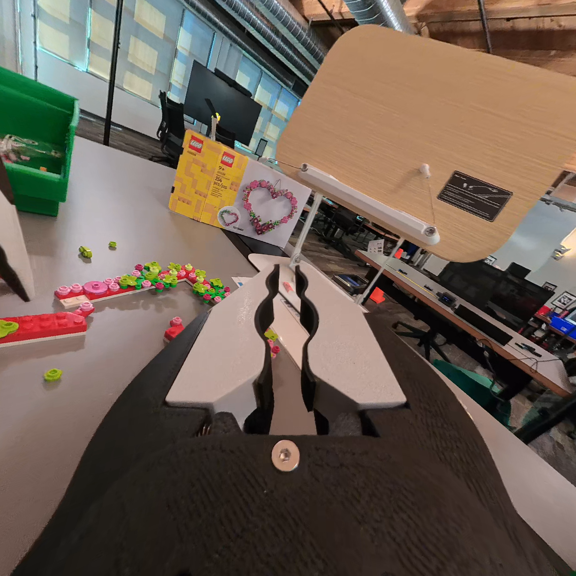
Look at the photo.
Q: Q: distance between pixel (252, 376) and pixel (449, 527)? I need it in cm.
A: Approx. 5.1 cm
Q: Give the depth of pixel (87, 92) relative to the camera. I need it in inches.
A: Approx. 167.0 in
